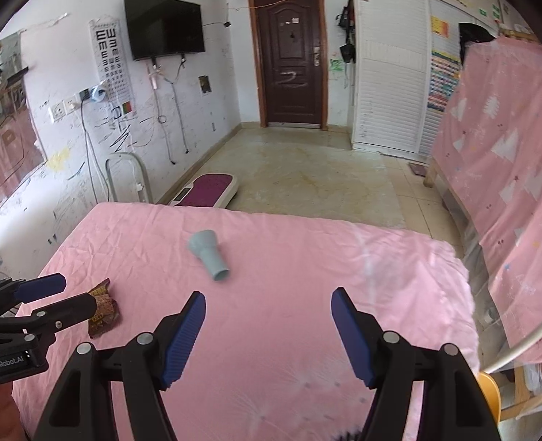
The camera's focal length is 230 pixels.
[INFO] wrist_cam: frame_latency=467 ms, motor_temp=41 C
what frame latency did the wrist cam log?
The wrist cam logged a frame latency of 467 ms.
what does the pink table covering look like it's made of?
fabric
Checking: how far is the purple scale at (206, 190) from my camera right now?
Around 1.515m.
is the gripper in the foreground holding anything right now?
no, nothing
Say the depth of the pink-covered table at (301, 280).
Around 0.196m.
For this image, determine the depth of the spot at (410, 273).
Around 0.184m.
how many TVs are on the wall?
just one
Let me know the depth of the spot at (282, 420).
Around 0.104m.
